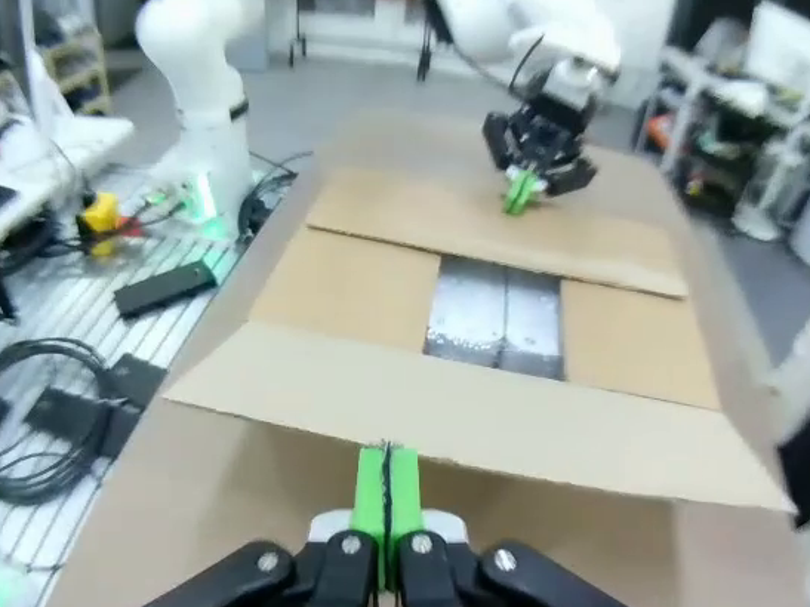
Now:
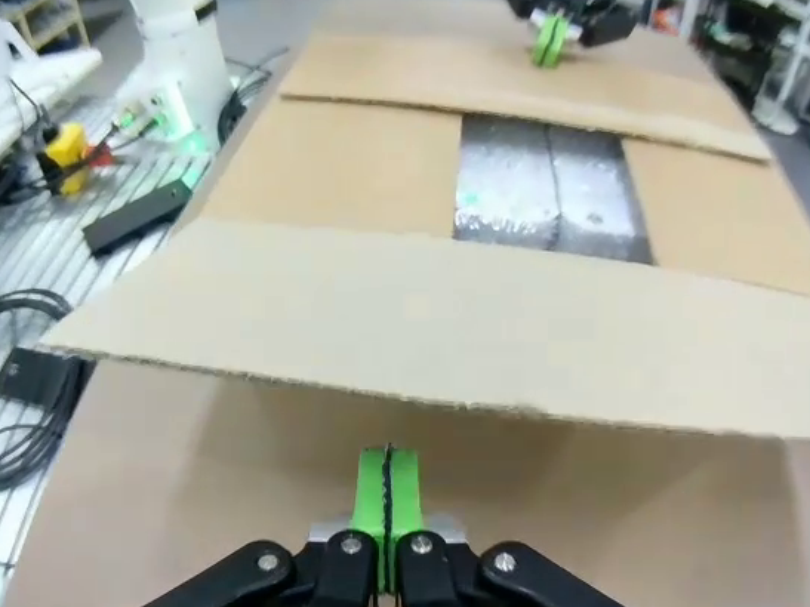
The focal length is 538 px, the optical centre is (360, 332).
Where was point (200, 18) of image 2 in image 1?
[233, 118]
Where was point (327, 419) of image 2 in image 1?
[321, 471]
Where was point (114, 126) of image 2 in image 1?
[147, 202]
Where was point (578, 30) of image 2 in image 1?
[543, 183]
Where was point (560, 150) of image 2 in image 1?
[514, 284]
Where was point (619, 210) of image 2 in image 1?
[550, 335]
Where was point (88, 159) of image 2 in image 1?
[120, 228]
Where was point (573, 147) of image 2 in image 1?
[524, 282]
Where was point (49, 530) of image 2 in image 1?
[99, 533]
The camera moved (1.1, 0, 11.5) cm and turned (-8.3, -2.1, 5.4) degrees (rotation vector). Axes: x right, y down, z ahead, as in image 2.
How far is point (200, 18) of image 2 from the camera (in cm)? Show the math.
In image 1: (233, 118)
Lens distortion: too large to triangulate
Depth by eye: about 62.8 cm
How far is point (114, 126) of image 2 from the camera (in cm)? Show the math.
In image 1: (147, 202)
Lens distortion: too large to triangulate
Depth by eye: about 67.7 cm
